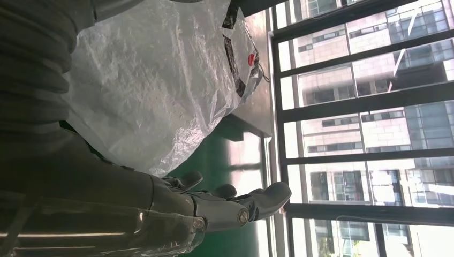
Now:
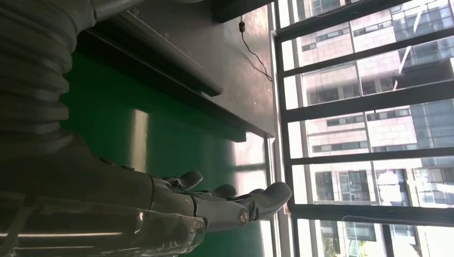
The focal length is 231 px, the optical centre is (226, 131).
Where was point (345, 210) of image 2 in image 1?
[339, 210]
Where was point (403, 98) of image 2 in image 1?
[397, 100]
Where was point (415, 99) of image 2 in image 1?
[408, 101]
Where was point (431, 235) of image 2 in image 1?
[423, 235]
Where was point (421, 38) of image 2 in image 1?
[415, 41]
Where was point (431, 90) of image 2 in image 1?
[424, 92]
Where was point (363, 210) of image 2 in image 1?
[357, 210]
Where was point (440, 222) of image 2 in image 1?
[431, 222]
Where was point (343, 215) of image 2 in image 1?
[338, 215]
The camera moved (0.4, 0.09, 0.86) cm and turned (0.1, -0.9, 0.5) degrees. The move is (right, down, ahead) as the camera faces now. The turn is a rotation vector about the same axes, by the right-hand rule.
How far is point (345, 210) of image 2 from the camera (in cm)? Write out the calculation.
Match in image 1: (339, 210)
Lens distortion: small
With the camera's turn undone = (339, 210) rotated by (-0.1, 0.9, -0.5) degrees = (344, 210)
Shift in x = 344 − 345 = -1 px, too small to triangulate
Depth by eye ≈ 202.0 cm
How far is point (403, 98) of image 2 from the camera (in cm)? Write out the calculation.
Match in image 1: (397, 100)
Lens distortion: small
With the camera's turn undone = (397, 100) rotated by (-0.1, 0.9, -0.5) degrees = (402, 99)
Shift in x = 402 − 403 = -1 px, too small to triangulate
Depth by eye ≈ 216.1 cm
